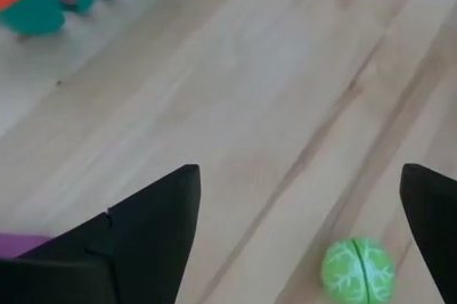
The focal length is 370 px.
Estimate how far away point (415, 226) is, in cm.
9.8
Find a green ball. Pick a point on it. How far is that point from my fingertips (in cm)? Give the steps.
Where the fingertips would meet: at (303, 184), depth ≈ 11.0 cm
Green ball: at (356, 271), depth ≈ 25.1 cm
Forward = object depth - fingertip depth = 25.1 - 11.0 = 14.1 cm
Right of the fingertips ≈ 4.9 cm
Down from the fingertips ≈ 8.5 cm
Straight-line distance = √(forward² + right² + down²) = √(14.1² + 4.9² + 8.5²) = 17.2 cm
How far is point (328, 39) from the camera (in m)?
0.36
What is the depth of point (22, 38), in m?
0.30
